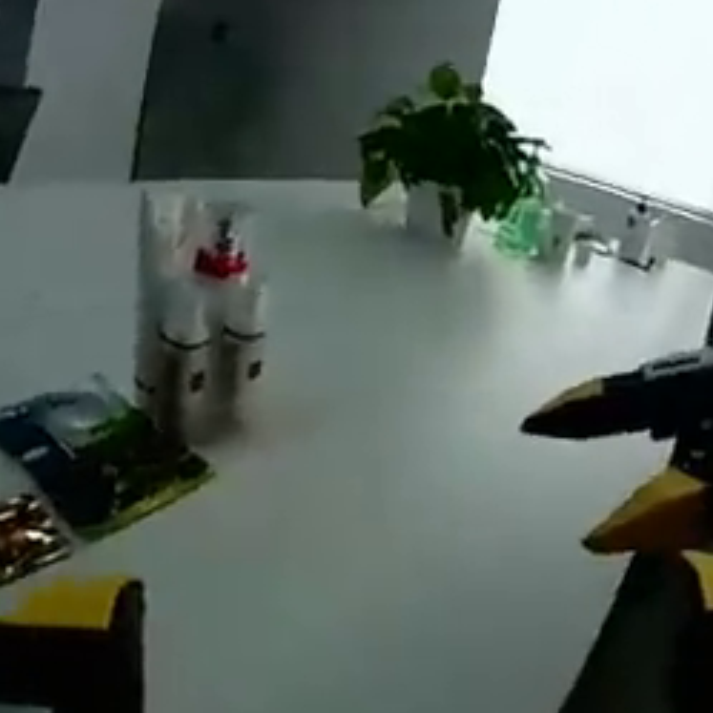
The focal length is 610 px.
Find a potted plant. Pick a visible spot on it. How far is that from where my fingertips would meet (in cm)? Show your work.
Where the fingertips would meet: at (392, 528), depth ≈ 12.4 cm
Potted plant: at (448, 144), depth ≈ 120.9 cm
Ahead = object depth - fingertip depth = 120.9 - 12.4 = 108.5 cm
Right of the fingertips ≈ 9.1 cm
Down from the fingertips ≈ -35.8 cm
Distance = √(ahead² + right² + down²) = √(108.5² + 9.1² + (-35.8)²) = 114.6 cm
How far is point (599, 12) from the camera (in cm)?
237.9
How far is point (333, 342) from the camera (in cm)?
66.2
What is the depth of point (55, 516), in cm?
30.3
